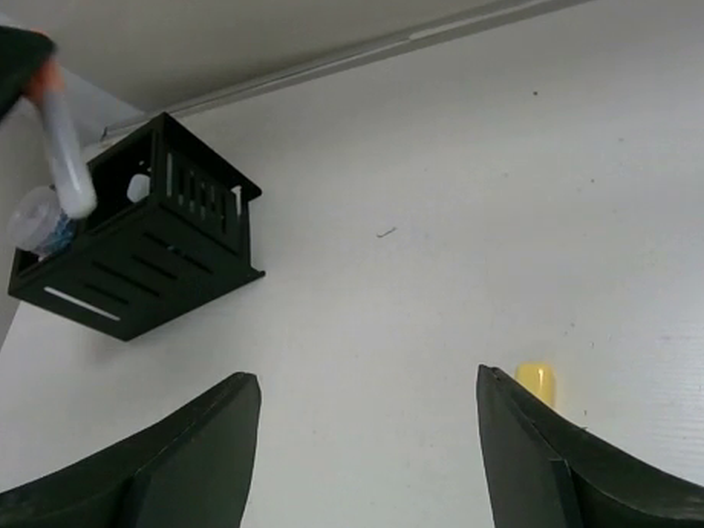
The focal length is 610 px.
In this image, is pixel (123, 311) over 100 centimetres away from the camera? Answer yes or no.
no
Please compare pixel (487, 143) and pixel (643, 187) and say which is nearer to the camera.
pixel (643, 187)
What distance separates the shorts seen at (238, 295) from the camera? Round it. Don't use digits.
not in view
